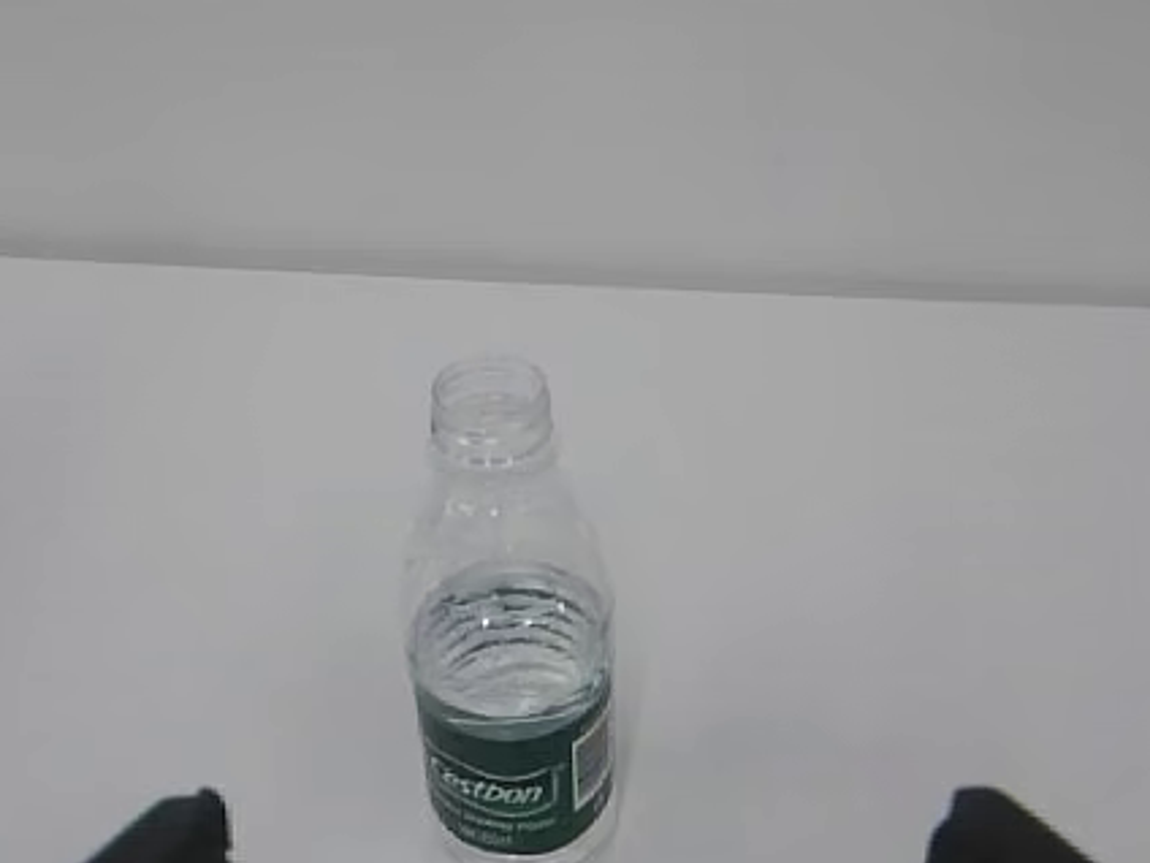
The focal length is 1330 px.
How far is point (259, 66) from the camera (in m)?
0.645
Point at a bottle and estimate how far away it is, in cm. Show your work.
Location: (511, 630)
Edges: (405, 611), (614, 611)
Size in pixels = 614 - 405 = 209 px
True size ≈ 5.7 cm
Depth = focal length * true size / size in pixels = 1330 * 5.7 / 209 = 36.3 cm
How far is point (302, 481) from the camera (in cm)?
56.1
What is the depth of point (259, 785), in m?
0.444
